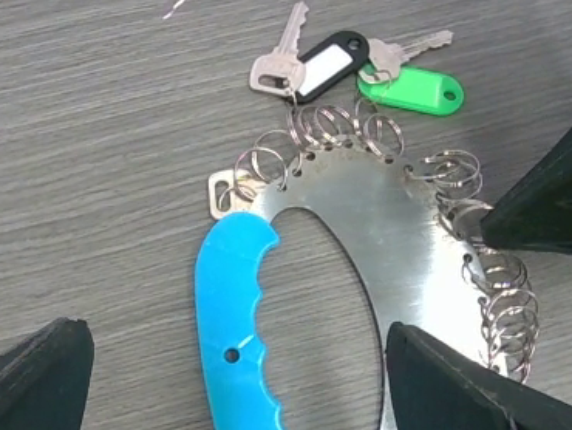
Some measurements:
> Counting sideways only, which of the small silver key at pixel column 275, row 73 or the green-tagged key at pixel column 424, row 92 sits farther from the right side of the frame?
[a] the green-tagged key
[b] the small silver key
b
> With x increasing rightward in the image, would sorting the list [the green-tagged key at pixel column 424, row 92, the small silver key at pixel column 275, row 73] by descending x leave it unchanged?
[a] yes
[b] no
a
